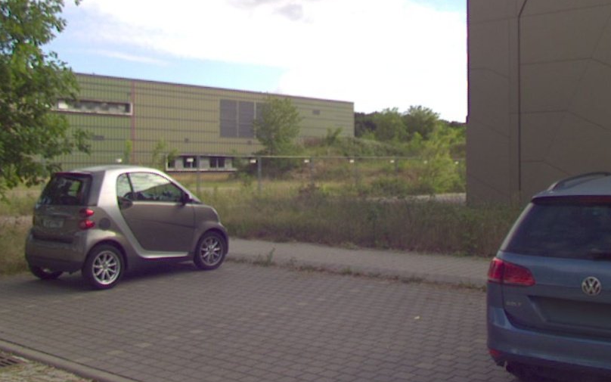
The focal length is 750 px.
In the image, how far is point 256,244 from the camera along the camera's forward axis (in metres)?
14.4

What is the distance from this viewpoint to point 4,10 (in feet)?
40.5

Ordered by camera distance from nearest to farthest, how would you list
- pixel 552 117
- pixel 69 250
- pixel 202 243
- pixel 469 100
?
pixel 69 250 < pixel 202 243 < pixel 552 117 < pixel 469 100

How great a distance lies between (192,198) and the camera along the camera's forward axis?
1074cm

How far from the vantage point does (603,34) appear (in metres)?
17.9

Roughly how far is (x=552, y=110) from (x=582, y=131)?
0.93 m

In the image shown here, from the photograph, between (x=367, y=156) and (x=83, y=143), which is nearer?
(x=83, y=143)

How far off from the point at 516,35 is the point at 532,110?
6.40 feet

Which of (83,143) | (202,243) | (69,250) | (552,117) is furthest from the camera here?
(552,117)

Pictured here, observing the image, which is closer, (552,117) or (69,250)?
(69,250)

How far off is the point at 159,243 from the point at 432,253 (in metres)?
4.52

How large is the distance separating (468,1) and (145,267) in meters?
13.4

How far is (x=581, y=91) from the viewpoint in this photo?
18.3 m

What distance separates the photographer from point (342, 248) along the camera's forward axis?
528 inches

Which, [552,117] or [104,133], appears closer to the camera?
[552,117]

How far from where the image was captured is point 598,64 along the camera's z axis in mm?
18004

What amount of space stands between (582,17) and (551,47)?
1003 millimetres

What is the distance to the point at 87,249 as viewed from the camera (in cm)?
947

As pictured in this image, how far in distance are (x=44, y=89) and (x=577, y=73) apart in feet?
41.0

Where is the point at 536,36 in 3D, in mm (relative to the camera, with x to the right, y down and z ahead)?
(5843, -3810, 19046)

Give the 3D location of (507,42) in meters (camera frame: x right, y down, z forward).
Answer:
(5.23, -3.73, 19.50)

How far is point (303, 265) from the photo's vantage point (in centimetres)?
1158

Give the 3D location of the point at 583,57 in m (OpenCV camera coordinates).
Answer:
(6.71, -3.12, 18.23)
